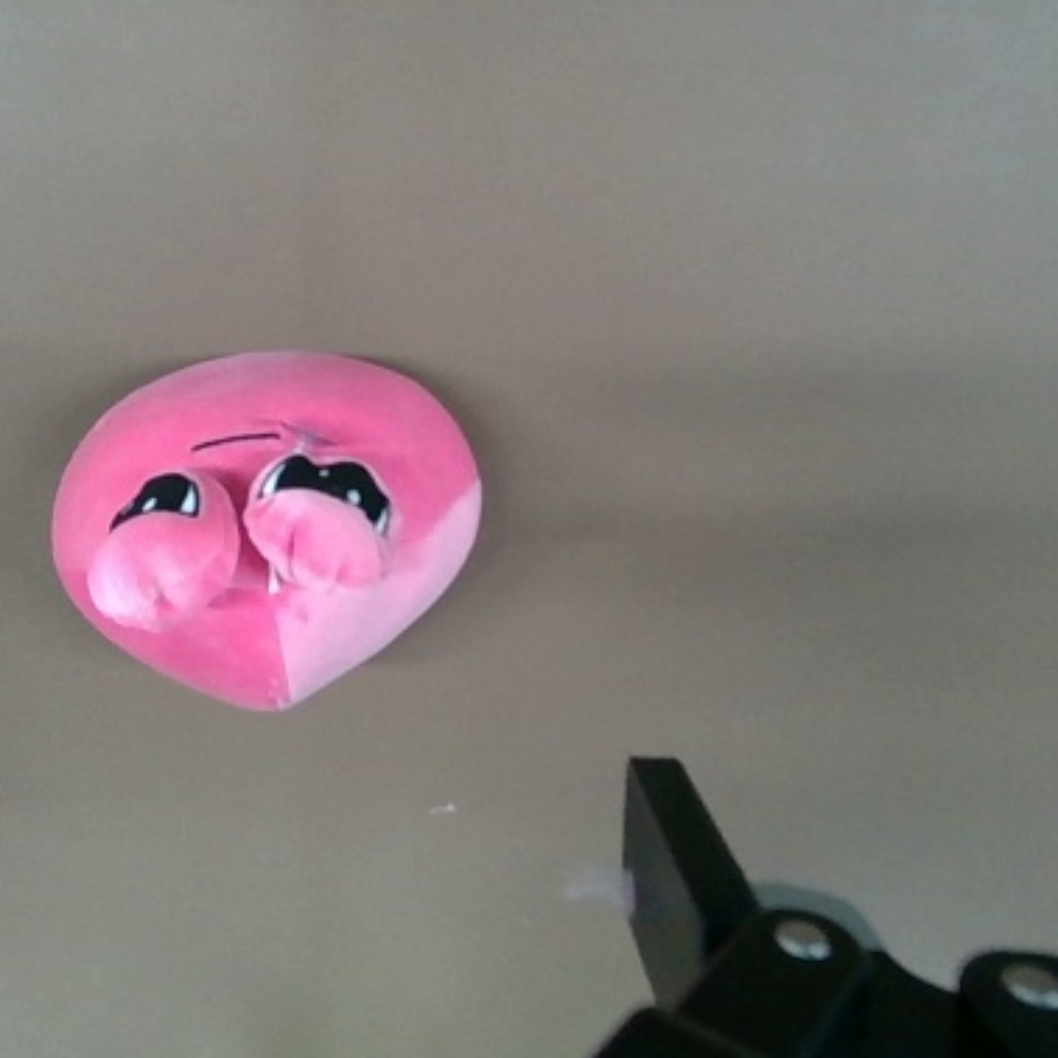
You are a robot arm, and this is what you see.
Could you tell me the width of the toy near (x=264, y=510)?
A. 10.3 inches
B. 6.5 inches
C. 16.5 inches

B. 6.5 inches

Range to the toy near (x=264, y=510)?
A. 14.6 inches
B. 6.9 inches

A. 14.6 inches

